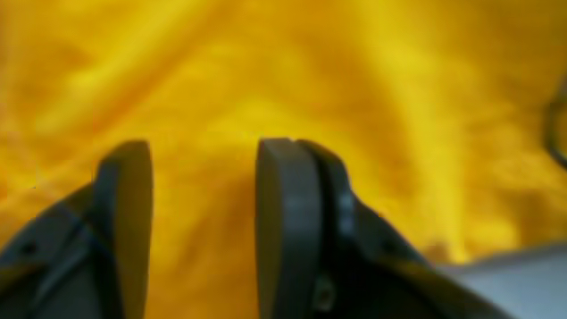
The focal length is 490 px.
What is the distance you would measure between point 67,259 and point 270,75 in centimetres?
11.0

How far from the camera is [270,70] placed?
0.564ft

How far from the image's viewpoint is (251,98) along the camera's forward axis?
16.8cm

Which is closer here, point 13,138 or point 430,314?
point 430,314

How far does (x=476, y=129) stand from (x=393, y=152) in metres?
0.03

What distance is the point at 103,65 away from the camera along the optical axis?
0.512ft

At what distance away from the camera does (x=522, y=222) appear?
171 mm

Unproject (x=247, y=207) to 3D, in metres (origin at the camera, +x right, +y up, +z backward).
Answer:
(-0.012, -0.015, -0.153)

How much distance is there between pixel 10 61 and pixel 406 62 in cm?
13.3

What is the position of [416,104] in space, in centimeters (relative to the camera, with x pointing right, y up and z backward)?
(4.4, 1.8, -17.4)

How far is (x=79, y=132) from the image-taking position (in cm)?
14.8

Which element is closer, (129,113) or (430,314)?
(430,314)

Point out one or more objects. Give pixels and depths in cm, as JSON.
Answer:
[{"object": "black curly stroke", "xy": [550, 127], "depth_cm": 17.8}]

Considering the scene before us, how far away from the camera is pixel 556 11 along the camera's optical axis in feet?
0.59

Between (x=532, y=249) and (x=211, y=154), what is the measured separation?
113 mm

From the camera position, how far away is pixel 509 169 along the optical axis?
0.17m

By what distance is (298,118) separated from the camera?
0.17 meters
